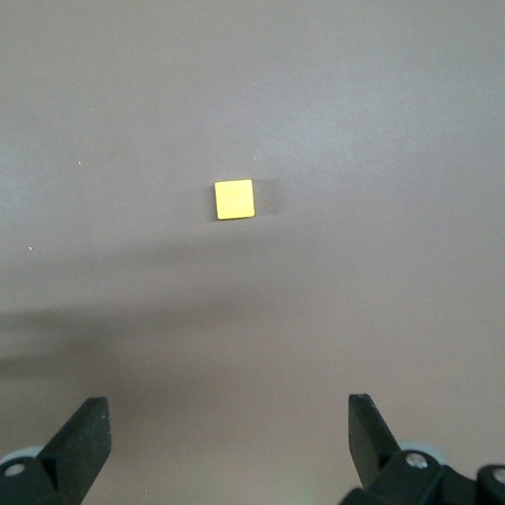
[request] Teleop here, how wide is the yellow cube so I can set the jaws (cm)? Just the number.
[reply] 5.0
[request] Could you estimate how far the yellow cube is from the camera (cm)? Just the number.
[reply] 55.3
